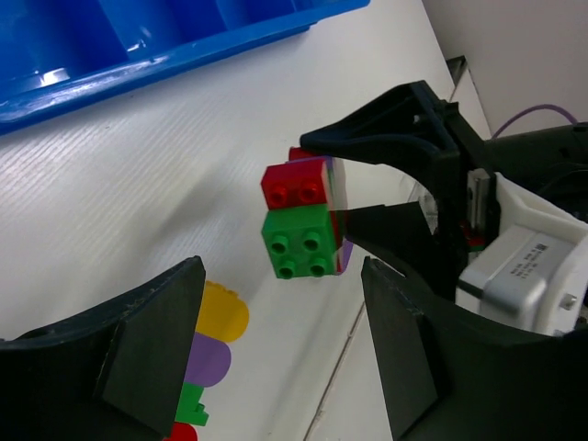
Camera distance of point (443, 178)? Tell me briefly.
Point (443, 178) is at a depth of 0.158m.
How far away from the viewer does point (154, 272) sit? Tell me briefly.
Point (154, 272) has a depth from the camera of 0.295m.
What's the depth of point (537, 154) in this frame? Tell me briefly.
Along the camera's viewing axis, point (537, 154) is 0.181m out.
